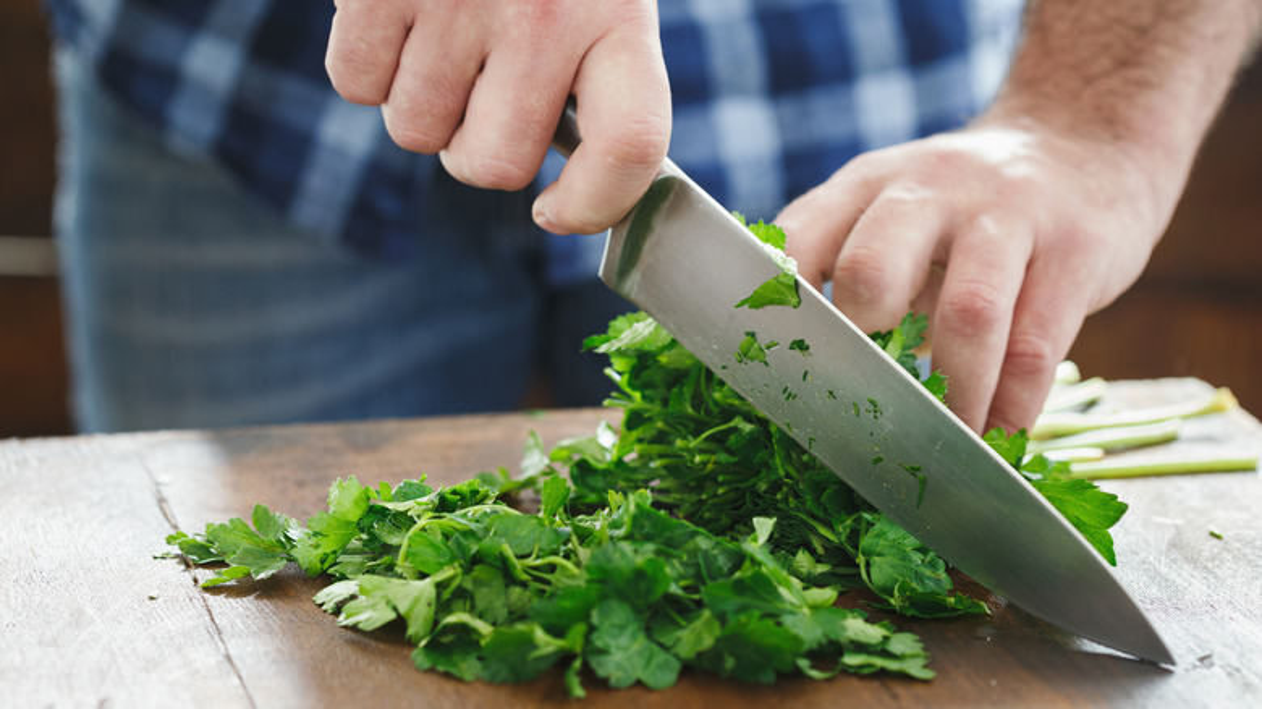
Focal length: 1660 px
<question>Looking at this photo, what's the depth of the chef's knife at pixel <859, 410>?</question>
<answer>It's about 450 mm away.</answer>
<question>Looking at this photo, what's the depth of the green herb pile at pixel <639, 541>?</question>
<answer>It's about 427 mm away.</answer>
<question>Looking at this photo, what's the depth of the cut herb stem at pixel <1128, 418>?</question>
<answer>It's about 624 mm away.</answer>
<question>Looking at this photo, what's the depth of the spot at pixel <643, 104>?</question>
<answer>It's about 431 mm away.</answer>
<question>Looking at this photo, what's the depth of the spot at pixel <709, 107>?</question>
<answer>It's about 688 mm away.</answer>
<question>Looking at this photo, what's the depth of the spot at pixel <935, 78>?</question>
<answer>It's about 729 mm away.</answer>
